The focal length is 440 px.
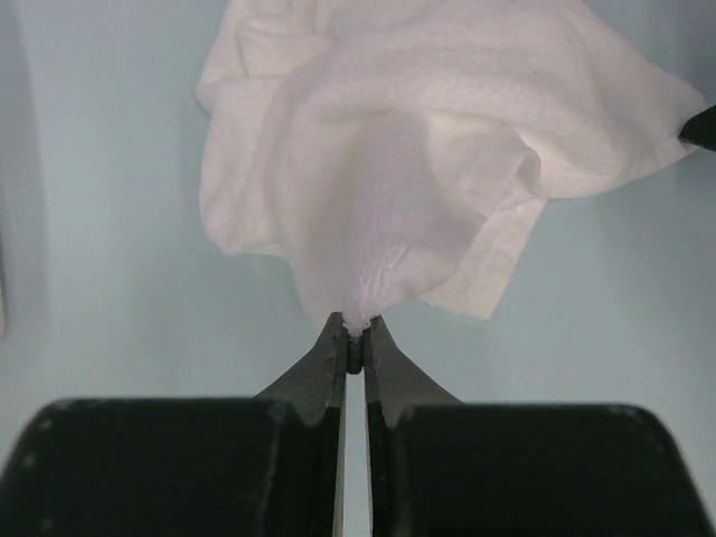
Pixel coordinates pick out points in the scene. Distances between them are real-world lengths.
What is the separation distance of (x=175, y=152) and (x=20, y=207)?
0.111 meters

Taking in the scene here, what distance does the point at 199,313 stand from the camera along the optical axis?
28.7 centimetres

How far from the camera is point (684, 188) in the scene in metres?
0.282

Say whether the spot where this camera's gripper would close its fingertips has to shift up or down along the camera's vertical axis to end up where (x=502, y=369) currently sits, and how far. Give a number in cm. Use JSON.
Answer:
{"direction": "down", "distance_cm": 4.5}

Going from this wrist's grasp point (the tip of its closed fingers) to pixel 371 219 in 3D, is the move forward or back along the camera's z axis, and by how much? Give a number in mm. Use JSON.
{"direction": "forward", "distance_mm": 37}

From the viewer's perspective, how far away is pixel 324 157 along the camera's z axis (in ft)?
0.785

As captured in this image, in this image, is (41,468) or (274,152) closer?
(41,468)

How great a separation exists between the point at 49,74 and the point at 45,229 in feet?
0.354

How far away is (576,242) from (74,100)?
35.1 centimetres

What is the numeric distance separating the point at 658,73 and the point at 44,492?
1.166 ft

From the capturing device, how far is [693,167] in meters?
0.283

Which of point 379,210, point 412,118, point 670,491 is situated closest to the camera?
point 670,491

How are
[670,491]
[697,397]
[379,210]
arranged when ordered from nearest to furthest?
[670,491], [379,210], [697,397]

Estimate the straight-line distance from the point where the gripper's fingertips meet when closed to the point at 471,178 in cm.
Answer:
11.8

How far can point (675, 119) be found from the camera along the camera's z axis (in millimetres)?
277

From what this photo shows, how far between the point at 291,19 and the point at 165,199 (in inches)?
5.60

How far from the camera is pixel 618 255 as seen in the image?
0.921 feet

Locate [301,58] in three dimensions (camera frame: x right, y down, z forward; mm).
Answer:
(-36, -128, 260)

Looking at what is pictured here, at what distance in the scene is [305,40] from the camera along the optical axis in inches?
10.30

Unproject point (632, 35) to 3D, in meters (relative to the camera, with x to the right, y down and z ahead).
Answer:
(0.181, -0.158, 0.289)

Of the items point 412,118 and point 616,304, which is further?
point 616,304

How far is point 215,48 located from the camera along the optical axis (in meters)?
0.284

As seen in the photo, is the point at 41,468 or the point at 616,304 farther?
the point at 616,304

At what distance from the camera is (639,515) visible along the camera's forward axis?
0.097 ft

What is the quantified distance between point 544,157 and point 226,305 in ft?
0.720

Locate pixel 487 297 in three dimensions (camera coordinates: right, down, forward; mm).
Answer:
(79, 16, 274)

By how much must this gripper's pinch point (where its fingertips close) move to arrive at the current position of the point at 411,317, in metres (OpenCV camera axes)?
(0.034, 0.011, 0.132)
